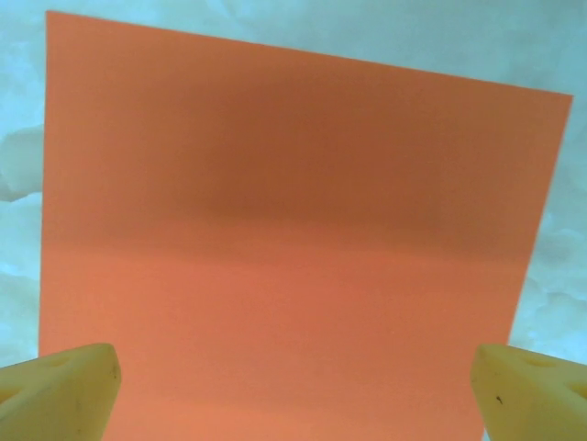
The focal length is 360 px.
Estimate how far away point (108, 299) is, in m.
0.143
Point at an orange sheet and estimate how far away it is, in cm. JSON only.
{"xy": [292, 231], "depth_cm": 13.8}
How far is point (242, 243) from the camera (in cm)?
13.9
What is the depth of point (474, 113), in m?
0.131
